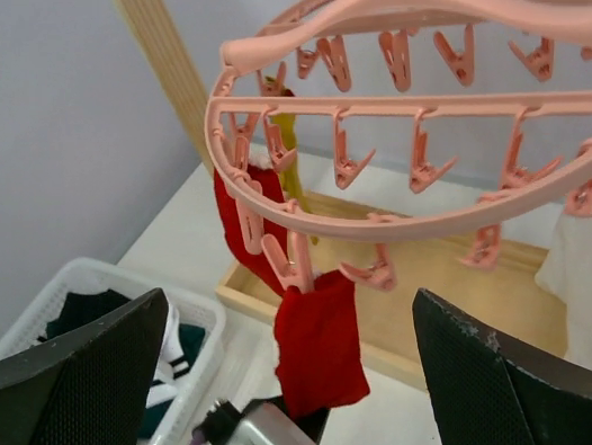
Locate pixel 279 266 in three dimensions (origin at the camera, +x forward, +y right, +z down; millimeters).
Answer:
(303, -11, 30)

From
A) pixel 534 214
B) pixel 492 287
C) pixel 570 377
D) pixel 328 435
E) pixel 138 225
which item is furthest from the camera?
pixel 138 225

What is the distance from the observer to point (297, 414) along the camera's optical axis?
30.8 centimetres

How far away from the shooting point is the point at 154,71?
0.484 m

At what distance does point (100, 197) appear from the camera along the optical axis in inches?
34.84

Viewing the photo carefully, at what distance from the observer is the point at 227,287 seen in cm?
70.8

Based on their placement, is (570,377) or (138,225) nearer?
(570,377)

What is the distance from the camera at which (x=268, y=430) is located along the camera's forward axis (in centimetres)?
22.0

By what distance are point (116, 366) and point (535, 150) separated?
72.4 centimetres

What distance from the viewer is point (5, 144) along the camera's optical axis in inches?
28.05

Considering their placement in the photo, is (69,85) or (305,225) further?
(69,85)

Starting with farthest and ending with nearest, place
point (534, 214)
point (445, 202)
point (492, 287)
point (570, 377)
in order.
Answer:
point (445, 202) → point (534, 214) → point (492, 287) → point (570, 377)

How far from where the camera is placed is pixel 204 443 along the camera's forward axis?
234 millimetres

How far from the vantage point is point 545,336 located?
1.868 ft

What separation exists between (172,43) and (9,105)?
0.391m

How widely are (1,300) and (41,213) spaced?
165 millimetres

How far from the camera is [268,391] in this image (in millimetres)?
626

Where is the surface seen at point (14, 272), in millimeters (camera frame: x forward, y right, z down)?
(774, -499, 88)

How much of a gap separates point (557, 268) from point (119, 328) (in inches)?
22.36

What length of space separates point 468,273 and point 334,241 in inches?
8.73

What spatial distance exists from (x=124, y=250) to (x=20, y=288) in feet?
0.644

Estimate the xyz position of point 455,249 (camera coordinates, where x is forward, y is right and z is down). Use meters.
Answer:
(0.678, 0.246, 0.042)
